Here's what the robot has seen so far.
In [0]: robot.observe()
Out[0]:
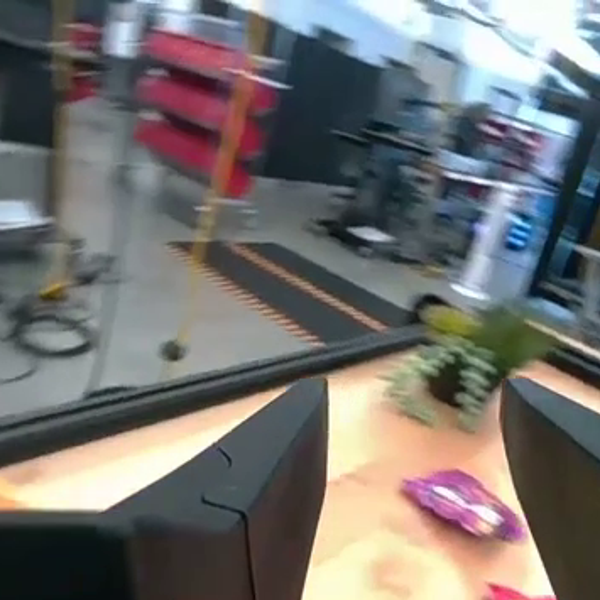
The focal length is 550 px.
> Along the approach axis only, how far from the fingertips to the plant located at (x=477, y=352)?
37.0 cm along the approach axis.
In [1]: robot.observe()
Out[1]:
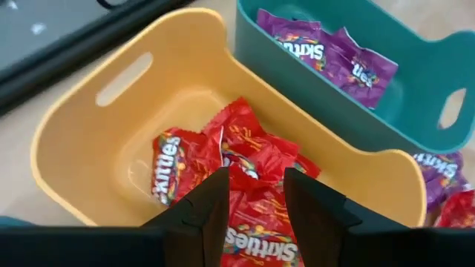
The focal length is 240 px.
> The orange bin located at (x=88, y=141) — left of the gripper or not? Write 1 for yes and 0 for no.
1
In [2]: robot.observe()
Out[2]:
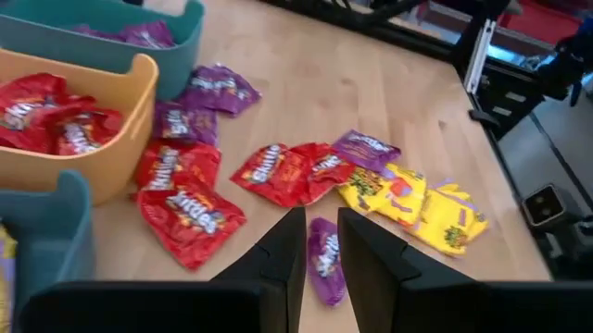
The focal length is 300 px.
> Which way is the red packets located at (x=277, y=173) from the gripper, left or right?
Left for the red packets located at (x=277, y=173).
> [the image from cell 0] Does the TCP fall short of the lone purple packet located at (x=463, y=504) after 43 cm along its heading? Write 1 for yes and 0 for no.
0
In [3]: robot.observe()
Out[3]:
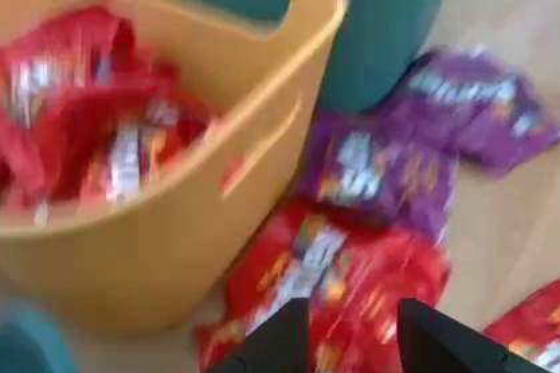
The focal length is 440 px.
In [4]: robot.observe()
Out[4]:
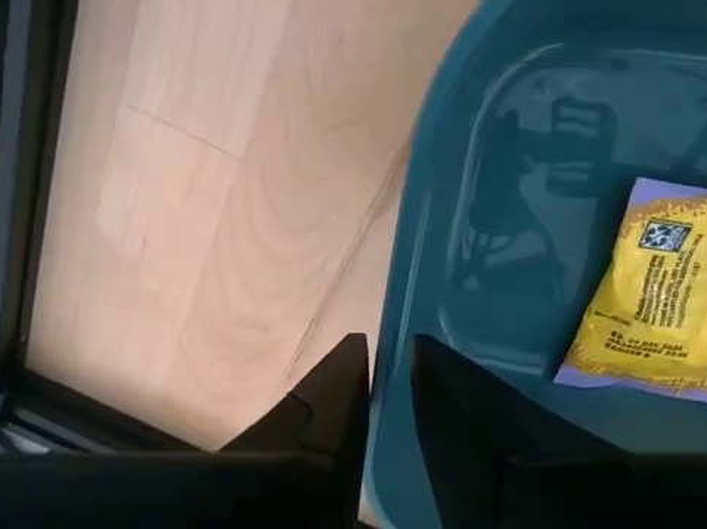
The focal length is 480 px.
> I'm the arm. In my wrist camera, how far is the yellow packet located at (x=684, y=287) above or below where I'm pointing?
You need 0.2 cm up.
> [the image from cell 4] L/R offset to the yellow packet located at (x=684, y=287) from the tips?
It comes to 8.8 cm to the right.
